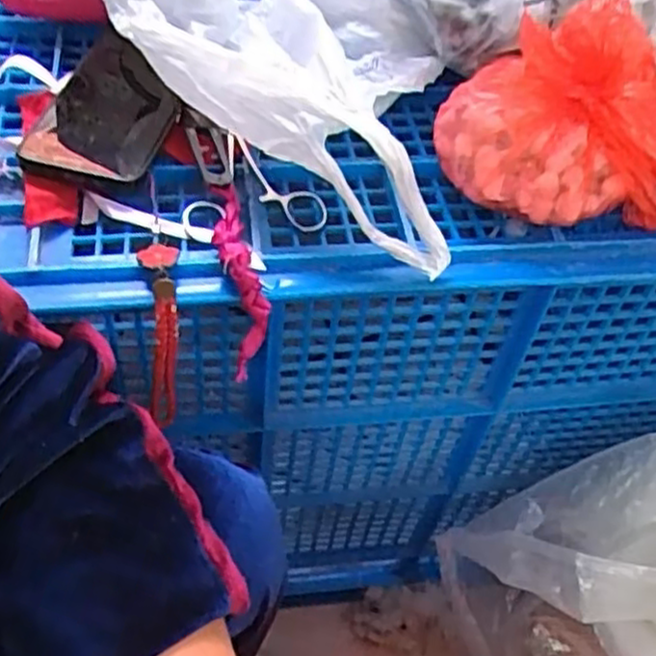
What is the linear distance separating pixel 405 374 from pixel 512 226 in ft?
0.420

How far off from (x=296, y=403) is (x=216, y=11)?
26.8 cm

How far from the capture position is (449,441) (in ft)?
2.023

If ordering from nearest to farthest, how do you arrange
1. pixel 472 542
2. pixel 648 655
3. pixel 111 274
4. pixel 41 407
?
pixel 41 407
pixel 111 274
pixel 648 655
pixel 472 542

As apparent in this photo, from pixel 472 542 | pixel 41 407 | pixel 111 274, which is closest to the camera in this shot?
pixel 41 407

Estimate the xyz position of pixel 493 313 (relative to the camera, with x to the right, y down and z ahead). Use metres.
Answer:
(0.109, -0.009, 0.505)

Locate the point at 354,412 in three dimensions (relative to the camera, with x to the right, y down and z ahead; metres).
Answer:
(0.019, 0.064, 0.568)

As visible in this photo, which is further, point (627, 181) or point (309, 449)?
point (309, 449)

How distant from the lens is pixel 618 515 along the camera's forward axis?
536mm

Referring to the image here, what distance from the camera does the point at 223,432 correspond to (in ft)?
1.815

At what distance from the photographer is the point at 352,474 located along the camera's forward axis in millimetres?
646

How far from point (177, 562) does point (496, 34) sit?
0.391 meters

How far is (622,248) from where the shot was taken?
0.480 m

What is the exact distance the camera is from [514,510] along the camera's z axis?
579 mm

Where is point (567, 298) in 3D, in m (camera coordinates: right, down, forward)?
(0.155, -0.019, 0.498)

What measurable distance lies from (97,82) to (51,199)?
0.845 feet

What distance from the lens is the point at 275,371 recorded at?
0.513m

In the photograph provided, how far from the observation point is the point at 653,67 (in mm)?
468

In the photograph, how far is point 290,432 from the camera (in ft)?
1.868

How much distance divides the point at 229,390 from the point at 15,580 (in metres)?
0.230

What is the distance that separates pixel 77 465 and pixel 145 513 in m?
0.036

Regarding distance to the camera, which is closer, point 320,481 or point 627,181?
point 627,181

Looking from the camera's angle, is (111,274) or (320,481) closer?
(111,274)
